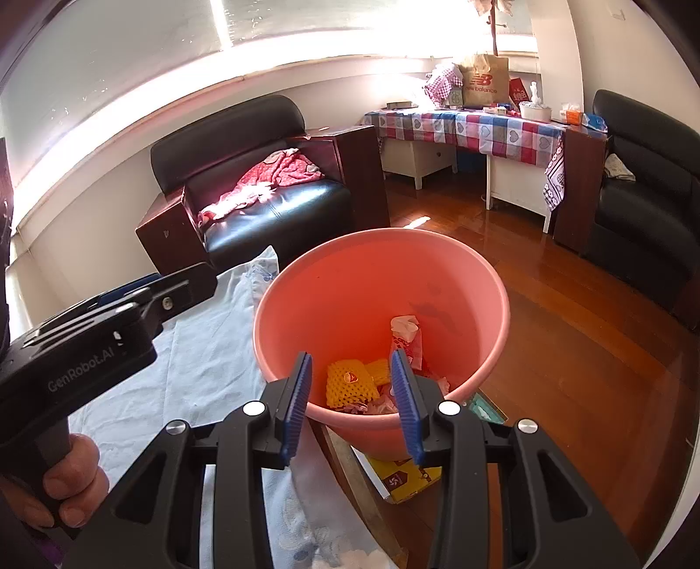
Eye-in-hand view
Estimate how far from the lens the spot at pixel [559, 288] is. about 0.777 m
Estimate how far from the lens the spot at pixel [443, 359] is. about 0.345 m
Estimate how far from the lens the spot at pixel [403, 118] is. about 1.339 m
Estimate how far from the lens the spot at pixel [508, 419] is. about 0.526 m
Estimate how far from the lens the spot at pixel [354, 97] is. about 1.442 m
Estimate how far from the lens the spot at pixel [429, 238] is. about 0.280 m
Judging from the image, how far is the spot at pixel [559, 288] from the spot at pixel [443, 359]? about 0.780 m
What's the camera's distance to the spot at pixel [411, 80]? about 1.299 m
